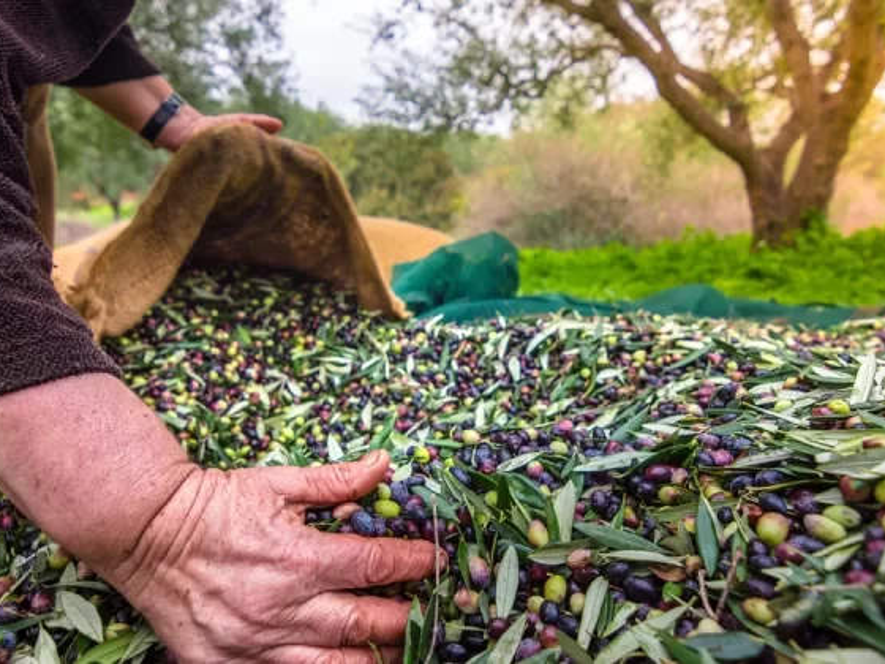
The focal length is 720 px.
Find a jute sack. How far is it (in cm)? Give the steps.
Location: (229, 228)
Opposite edges: (40, 228), (448, 237)
Span in pixels = sqrt((448 - 40)^2 + (237 - 228)^2) = 408 px
Real span ≈ 75.0 cm
Depth = focal length * real span / span in pixels = 720 * 75.0 / 408 = 132.4 cm
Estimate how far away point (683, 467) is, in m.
0.71
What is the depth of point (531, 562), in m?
0.68
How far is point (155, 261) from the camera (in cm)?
126.8
